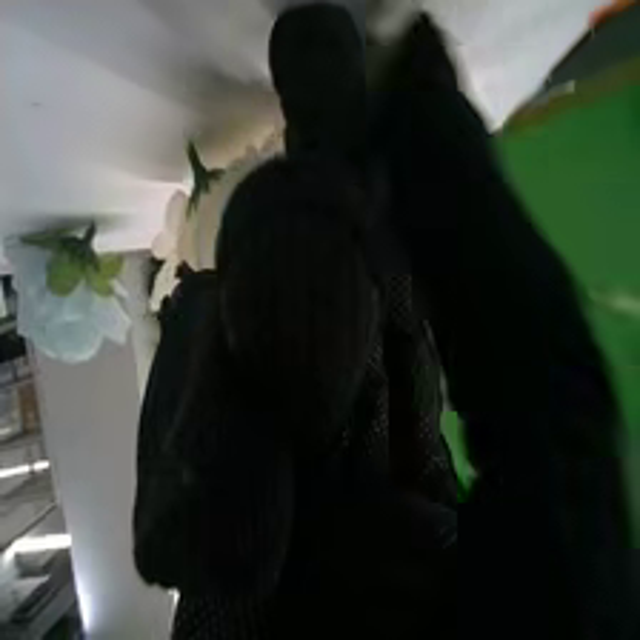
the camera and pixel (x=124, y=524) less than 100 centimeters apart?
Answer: No.
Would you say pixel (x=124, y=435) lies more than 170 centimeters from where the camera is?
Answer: Yes.
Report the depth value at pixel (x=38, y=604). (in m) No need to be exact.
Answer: 3.16 meters.
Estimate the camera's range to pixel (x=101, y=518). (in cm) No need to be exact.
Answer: 289 centimeters.
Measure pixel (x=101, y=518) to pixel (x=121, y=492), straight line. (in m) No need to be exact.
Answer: 0.27 meters.
